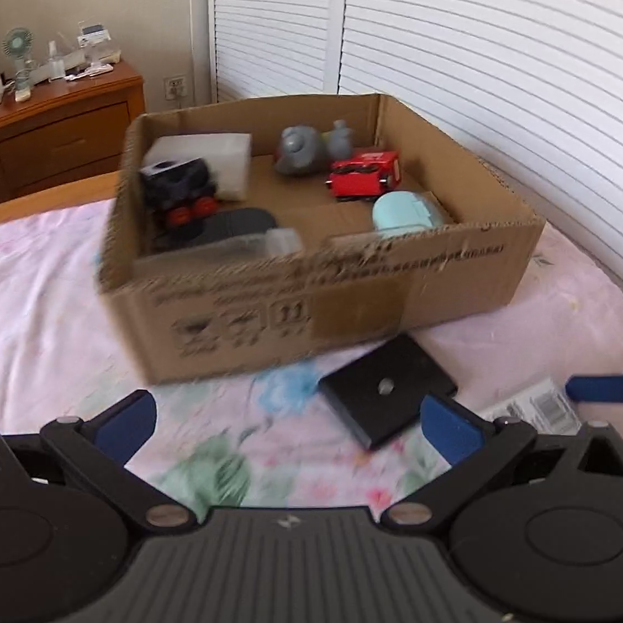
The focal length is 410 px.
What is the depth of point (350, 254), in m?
0.19
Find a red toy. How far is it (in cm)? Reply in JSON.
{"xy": [365, 176], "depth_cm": 30.5}
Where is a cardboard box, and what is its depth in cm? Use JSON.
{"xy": [347, 291], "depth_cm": 20.3}
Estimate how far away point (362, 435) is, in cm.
19.6
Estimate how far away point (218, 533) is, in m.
0.05
